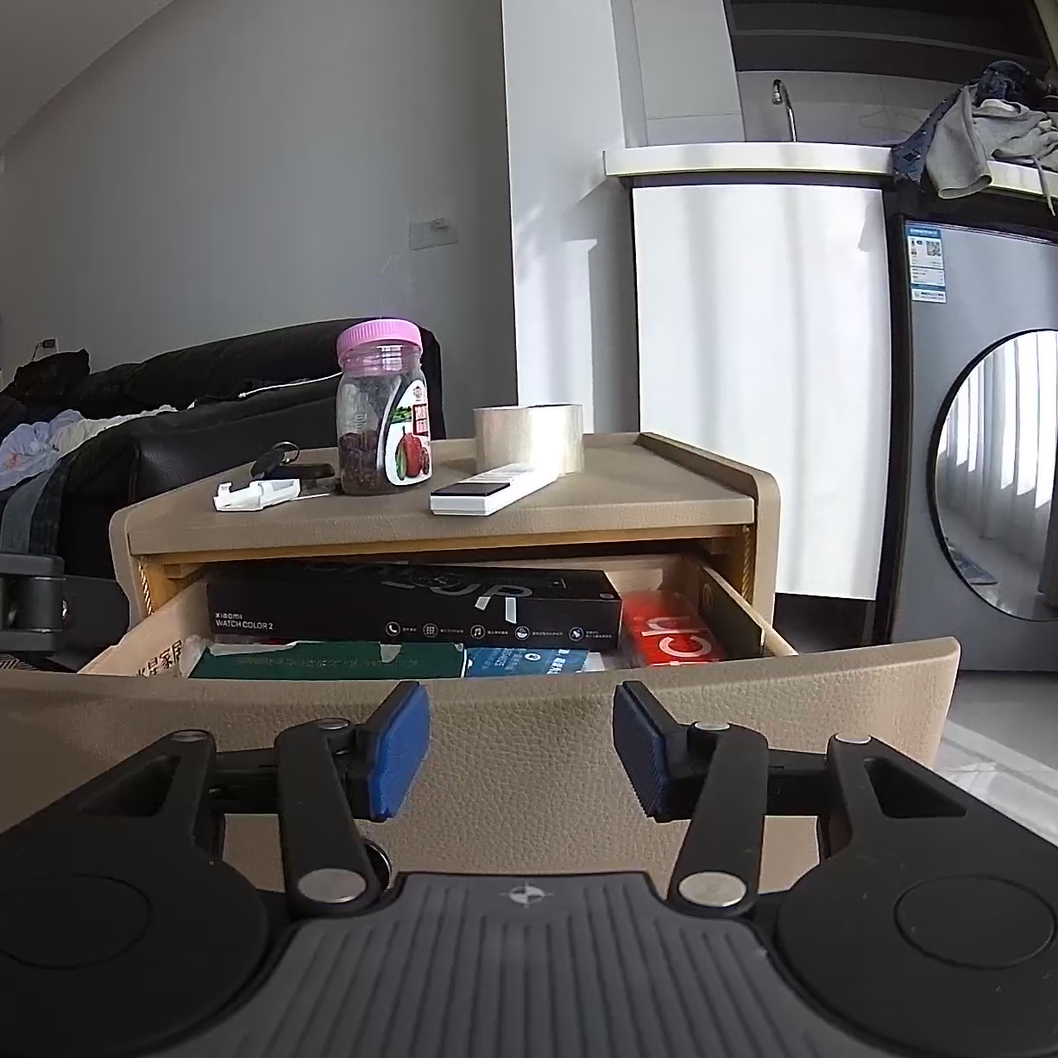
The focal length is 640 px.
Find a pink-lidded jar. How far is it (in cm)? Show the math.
Pixel: (381, 397)
Edges: (336, 408), (428, 404)
Apparent size = √((428 − 336)² + (408 − 404)²) = 92 px
Physical size ≈ 6.7 cm
Depth = focal length × physical size / apparent size = 640 × 6.7 / 92 = 46.6 cm
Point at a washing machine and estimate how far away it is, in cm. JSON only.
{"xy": [1034, 393], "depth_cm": 78.7}
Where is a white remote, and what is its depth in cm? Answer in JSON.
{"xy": [482, 494], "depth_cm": 35.4}
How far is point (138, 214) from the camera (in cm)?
218.2
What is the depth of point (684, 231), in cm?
99.3
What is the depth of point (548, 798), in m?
0.169
